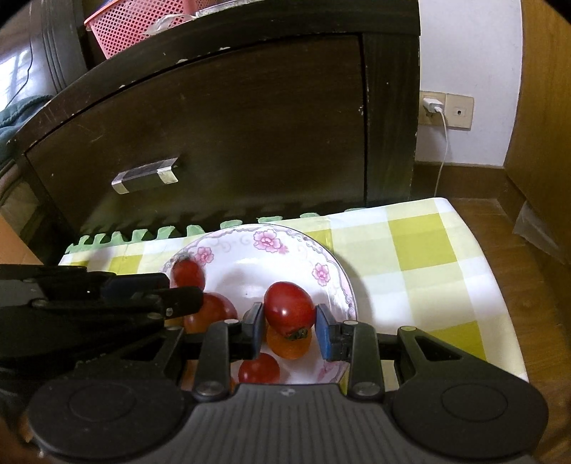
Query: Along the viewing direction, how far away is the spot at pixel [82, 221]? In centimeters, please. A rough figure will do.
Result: 33 cm.
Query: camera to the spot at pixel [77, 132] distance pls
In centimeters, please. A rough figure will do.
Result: 22 cm.
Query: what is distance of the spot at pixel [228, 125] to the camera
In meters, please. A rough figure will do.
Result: 0.22 m.
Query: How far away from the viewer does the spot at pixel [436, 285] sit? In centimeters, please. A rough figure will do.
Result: 20 cm.
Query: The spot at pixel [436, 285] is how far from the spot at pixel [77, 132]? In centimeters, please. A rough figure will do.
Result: 41 cm.
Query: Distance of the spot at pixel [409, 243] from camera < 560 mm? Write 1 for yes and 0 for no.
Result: 1
